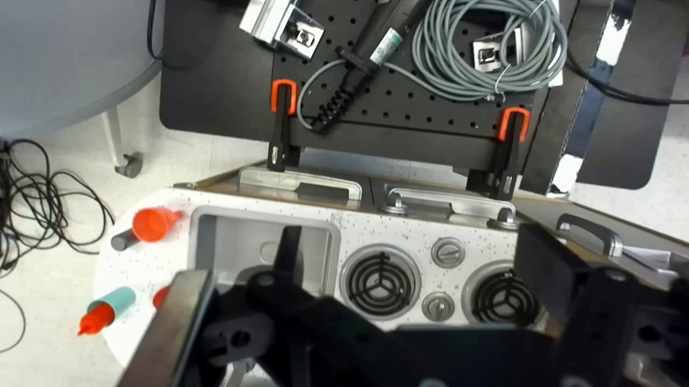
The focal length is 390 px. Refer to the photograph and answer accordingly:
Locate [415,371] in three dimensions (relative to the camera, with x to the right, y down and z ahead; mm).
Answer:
(13, 32, 72)

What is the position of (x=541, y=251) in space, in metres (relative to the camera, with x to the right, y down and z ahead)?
(0.071, 0.021, 0.141)

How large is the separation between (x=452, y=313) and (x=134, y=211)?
557 millimetres

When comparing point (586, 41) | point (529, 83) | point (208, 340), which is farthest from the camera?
point (586, 41)

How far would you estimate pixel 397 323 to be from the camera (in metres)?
0.665

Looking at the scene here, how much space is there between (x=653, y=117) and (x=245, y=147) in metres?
0.979

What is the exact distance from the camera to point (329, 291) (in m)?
0.664

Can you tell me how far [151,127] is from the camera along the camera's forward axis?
1194 millimetres

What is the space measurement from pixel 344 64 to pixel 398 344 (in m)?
0.413

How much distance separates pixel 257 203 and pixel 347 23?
324 millimetres

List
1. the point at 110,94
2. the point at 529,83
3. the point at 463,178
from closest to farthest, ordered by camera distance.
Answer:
the point at 529,83, the point at 110,94, the point at 463,178

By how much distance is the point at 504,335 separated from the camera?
9.4 cm

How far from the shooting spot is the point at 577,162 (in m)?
0.472

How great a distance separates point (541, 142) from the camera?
0.472 meters

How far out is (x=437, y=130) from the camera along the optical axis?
46.6cm

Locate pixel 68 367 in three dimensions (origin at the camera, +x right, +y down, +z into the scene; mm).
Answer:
(-933, 593, 1341)

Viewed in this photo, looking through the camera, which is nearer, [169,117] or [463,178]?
[169,117]

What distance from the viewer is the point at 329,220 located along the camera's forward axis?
0.637m

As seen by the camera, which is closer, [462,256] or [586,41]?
[586,41]

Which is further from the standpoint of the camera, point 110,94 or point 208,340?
point 110,94

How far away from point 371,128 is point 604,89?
27.1cm

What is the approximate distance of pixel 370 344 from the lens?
0.082 metres

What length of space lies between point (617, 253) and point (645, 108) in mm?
248
